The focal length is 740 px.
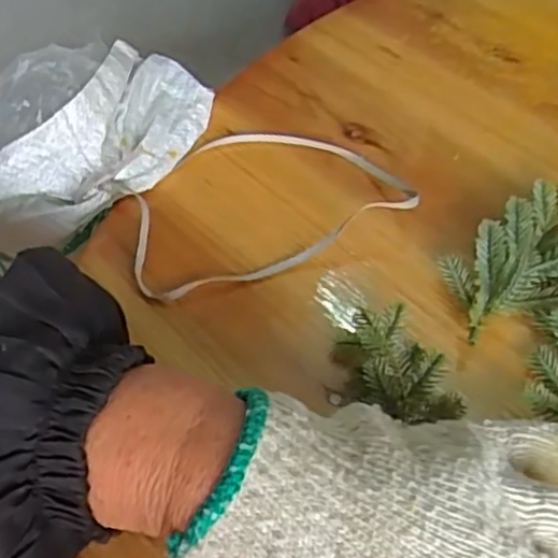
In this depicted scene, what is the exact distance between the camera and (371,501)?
0.727 ft

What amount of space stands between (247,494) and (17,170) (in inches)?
9.17

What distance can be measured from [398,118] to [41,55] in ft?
0.699

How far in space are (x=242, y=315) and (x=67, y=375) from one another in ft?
0.408

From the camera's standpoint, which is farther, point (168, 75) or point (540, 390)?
point (168, 75)

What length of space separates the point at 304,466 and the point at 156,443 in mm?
46

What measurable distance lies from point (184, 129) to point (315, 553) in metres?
0.274

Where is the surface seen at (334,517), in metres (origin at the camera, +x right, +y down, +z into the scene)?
(0.016, 0.070, 0.217)

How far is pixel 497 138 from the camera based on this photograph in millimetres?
450

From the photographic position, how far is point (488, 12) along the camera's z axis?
545 millimetres

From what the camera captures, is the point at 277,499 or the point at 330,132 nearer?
the point at 277,499

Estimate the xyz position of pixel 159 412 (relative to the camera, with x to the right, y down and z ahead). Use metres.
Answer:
(-0.038, 0.043, 0.234)

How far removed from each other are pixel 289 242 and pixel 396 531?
18.7 cm

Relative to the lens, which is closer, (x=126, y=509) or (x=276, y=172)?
(x=126, y=509)

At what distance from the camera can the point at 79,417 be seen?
228mm

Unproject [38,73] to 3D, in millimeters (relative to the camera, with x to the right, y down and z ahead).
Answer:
(-120, -102, 360)

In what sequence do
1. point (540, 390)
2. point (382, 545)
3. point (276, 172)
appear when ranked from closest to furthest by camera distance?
point (382, 545), point (540, 390), point (276, 172)

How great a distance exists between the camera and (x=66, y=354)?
9.55 inches

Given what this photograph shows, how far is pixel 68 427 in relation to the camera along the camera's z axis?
0.747 feet

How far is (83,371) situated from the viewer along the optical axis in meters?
0.241

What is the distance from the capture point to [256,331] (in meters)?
0.344

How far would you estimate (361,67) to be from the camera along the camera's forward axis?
0.492 meters

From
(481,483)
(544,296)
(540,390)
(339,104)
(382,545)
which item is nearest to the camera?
(382,545)
